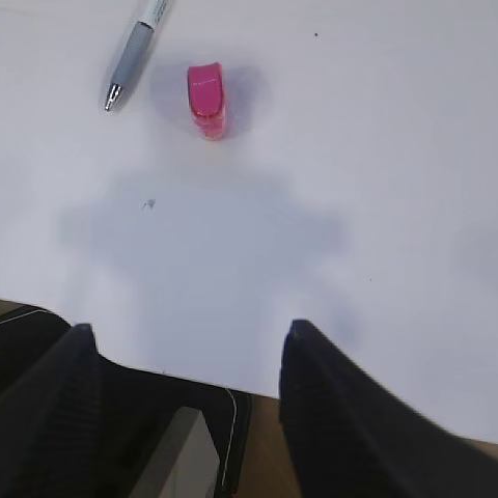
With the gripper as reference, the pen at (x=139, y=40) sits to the left.
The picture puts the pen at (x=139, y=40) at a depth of 30.6cm.
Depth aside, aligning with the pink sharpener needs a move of 1.3cm right and 3.3cm up.
